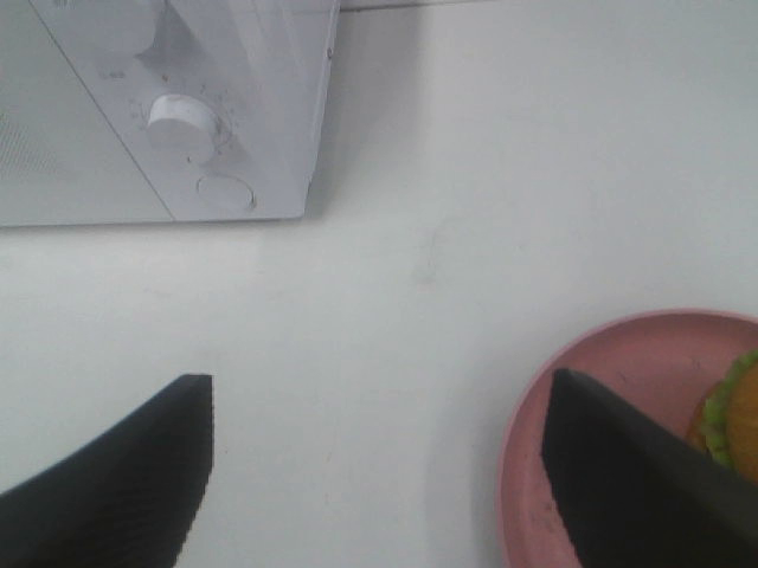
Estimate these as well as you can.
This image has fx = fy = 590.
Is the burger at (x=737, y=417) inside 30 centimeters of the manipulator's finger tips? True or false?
true
